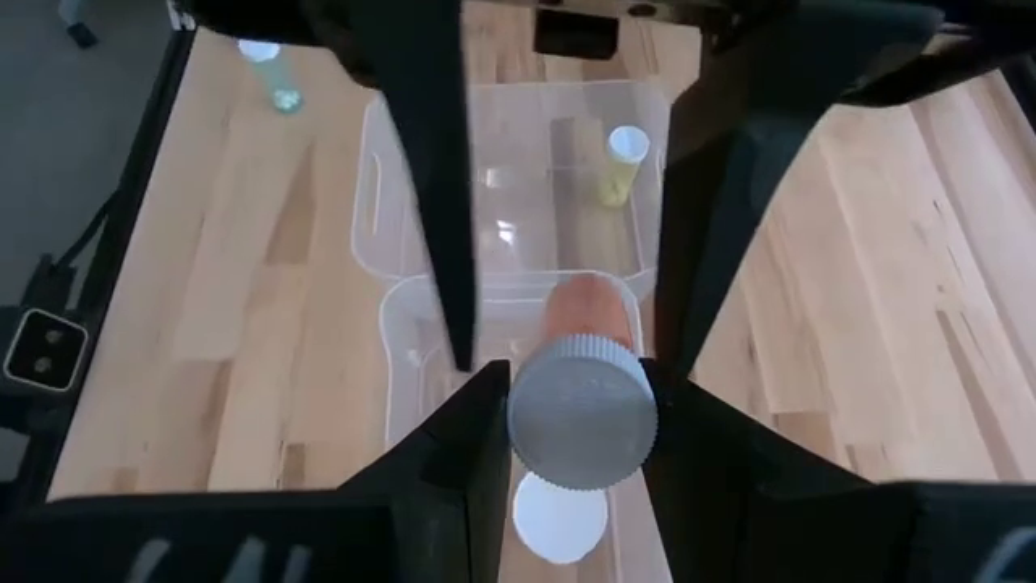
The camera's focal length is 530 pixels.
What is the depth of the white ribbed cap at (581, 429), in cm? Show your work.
Real size ≈ 2.7 cm
Edge pixels: (581, 334), (581, 488)
Size in the image = 488 − 334 = 154 px
Distance = focal length × real size ÷ size in the image = 530 × 2.7 ÷ 154 = 9.3 cm
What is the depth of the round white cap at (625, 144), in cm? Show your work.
Real size ≈ 2.7 cm
Edge pixels: (609, 144), (649, 144)
Size in the image = 649 − 609 = 40 px
Distance = focal length × real size ÷ size in the image = 530 × 2.7 ÷ 40 = 35.8 cm
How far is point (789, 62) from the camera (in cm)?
9.3
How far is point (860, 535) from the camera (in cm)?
4.2
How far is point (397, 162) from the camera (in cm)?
41.0
